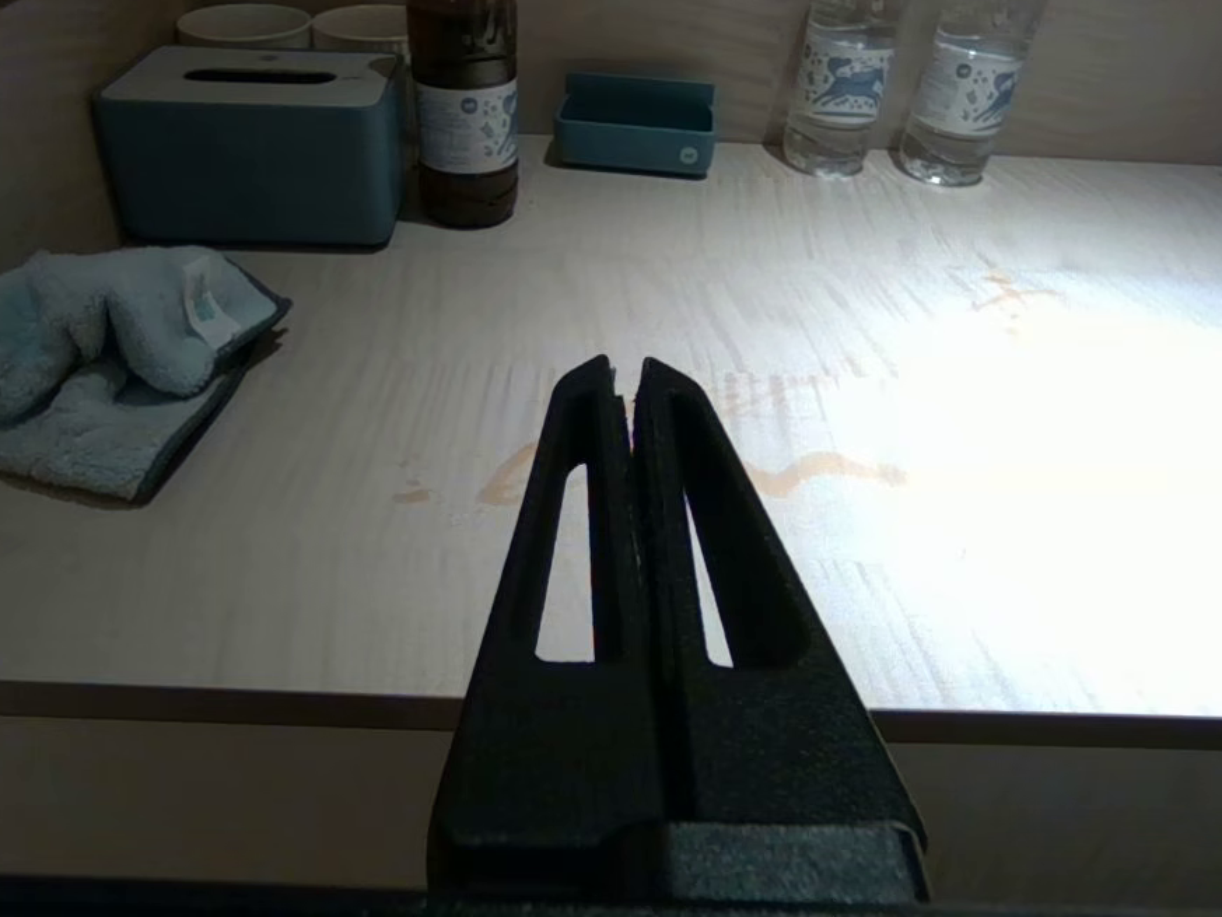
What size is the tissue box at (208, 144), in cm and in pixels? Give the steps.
Actual size ≈ 16.4 cm
Edges: (102, 142), (401, 149)
Apparent size = √((401 - 102)² + (149 - 142)²) = 299 px
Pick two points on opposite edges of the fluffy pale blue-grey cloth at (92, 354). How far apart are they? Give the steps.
Actual size ≈ 12.0 cm
Edges: (8, 470), (170, 248)
Apparent size = √((170 - 8)² + (470 - 248)²) = 275 px
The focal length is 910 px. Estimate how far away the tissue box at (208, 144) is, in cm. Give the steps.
Depth = focal length · actual size / apparent size = 910 · 16.4 / 299 = 49.9 cm
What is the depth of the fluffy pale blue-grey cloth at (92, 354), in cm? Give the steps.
Depth = focal length · actual size / apparent size = 910 · 12.0 / 275 = 39.7 cm
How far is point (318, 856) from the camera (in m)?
0.363
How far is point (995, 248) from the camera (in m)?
0.589
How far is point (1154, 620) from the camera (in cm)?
34.3
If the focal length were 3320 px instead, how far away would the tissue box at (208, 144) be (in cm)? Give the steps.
Depth = focal length · actual size / apparent size = 3320 · 16.4 / 299 = 182.1 cm
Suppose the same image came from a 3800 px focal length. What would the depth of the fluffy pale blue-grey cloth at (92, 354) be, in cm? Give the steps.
Depth = focal length · actual size / apparent size = 3800 · 12.0 / 275 = 165.8 cm
